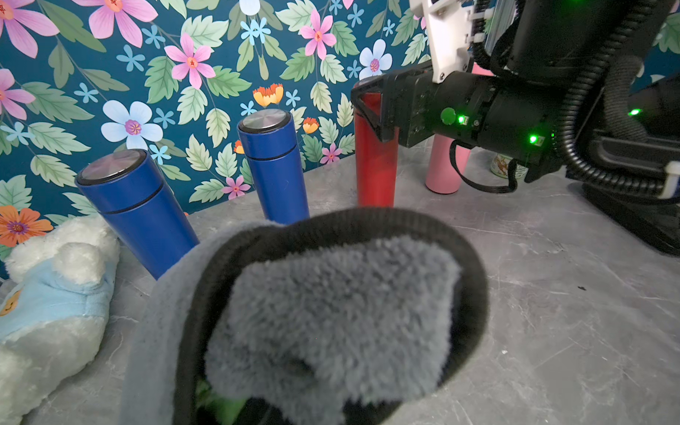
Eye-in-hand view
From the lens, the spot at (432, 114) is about 257 mm away.
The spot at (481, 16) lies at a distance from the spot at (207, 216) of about 522 mm.
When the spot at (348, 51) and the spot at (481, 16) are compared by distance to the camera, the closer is the spot at (481, 16).
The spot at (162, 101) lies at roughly 420 mm from the camera.
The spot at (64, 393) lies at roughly 279 mm from the camera.
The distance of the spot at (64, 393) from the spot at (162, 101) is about 416 mm.
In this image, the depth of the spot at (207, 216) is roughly 512 mm.
